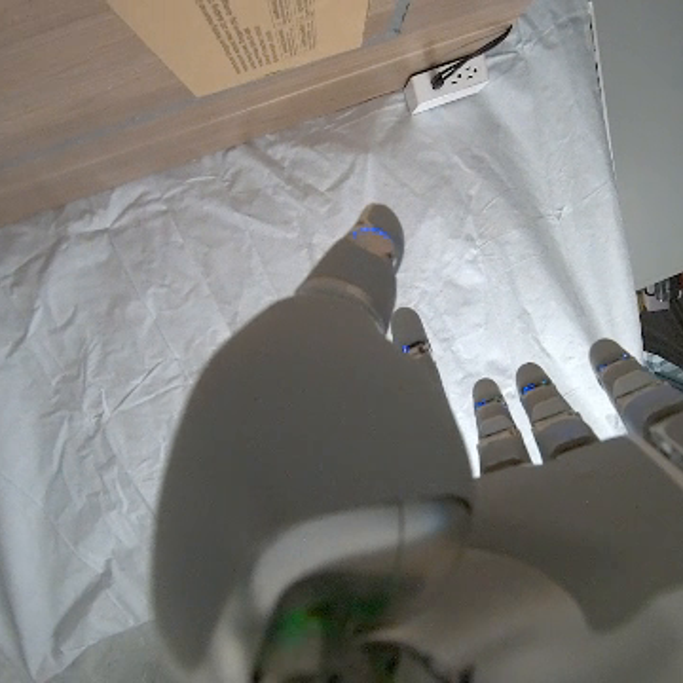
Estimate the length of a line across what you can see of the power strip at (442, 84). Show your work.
Physical size ≈ 14.6 cm
Opposite edges: (407, 97), (486, 69)
Size in pixels = √((486 − 407)² + (97 − 69)²) = 84 px
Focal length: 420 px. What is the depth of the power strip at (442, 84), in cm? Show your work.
Distance = focal length × physical size / size in pixels = 420 × 14.6 / 84 = 73.0 cm
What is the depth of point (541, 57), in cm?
78.4
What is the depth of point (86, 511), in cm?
91.3
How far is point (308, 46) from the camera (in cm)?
31.7
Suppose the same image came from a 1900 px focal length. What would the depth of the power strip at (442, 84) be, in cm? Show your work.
Distance = focal length × physical size / size in pixels = 1900 × 14.6 / 84 = 330.2 cm
